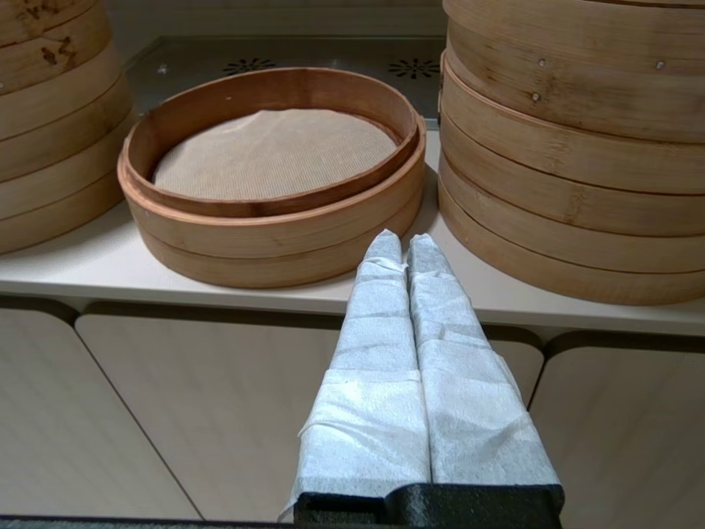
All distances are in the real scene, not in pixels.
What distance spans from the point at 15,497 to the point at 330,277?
36.19 inches

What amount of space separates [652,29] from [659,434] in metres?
0.365

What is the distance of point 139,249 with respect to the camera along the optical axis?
437 mm

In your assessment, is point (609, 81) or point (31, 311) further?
point (31, 311)

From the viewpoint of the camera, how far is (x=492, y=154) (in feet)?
1.084

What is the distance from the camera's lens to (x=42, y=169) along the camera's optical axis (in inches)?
16.71

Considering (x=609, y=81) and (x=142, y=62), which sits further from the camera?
(x=142, y=62)

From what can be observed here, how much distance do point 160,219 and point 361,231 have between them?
154 mm

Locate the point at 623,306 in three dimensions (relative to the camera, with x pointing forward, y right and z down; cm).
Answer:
(34.9, 20.1, 3.1)

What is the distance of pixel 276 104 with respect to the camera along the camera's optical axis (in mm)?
563

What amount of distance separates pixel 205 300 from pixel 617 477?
0.464 meters

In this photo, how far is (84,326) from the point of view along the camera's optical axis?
1.489ft

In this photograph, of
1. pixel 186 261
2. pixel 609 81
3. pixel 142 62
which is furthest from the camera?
pixel 142 62

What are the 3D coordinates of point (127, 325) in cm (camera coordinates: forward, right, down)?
(44.0, -20.6, 5.6)

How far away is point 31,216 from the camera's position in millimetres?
440

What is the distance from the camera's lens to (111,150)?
0.476 metres

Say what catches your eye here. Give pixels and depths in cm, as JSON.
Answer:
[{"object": "low single steamer", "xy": [273, 220], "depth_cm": 34.8}]

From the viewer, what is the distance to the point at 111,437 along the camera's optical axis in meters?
0.627
